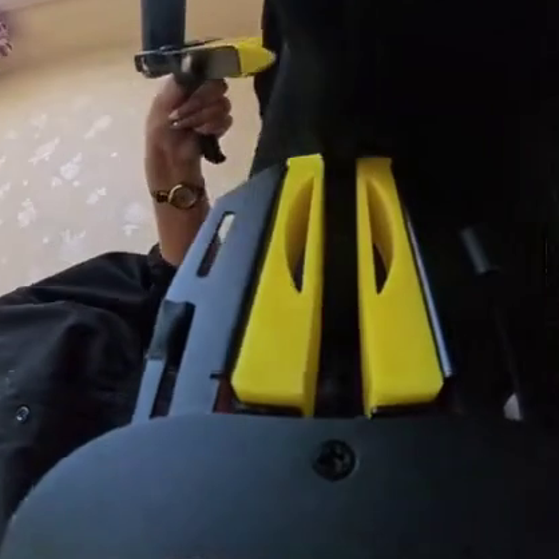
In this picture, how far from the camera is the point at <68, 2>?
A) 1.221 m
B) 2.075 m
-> A
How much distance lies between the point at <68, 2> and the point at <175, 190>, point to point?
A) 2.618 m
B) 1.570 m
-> B
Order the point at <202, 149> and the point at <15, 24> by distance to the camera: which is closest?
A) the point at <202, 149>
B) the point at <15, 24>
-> A
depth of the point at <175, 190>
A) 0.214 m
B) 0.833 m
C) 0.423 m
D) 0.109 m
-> C
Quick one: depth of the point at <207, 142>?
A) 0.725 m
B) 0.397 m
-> B
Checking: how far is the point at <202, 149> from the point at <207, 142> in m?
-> 0.012 m.
